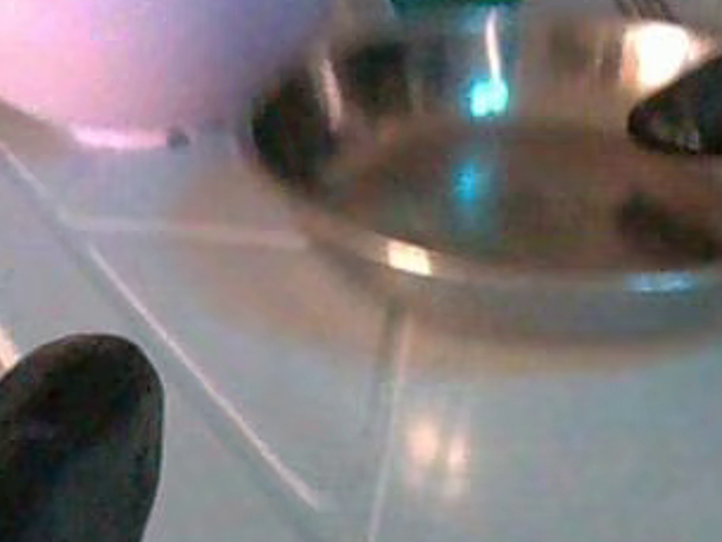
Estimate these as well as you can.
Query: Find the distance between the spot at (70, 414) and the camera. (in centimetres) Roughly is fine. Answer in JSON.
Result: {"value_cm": 8}
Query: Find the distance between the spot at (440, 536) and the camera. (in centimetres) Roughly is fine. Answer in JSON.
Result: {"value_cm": 16}
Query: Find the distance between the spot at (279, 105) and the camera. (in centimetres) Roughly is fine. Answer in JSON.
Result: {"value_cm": 27}
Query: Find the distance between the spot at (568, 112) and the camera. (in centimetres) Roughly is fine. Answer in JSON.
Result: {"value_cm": 30}
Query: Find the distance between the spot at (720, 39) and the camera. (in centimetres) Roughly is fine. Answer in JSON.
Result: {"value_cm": 28}
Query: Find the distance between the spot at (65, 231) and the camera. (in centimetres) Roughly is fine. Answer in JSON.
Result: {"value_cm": 27}
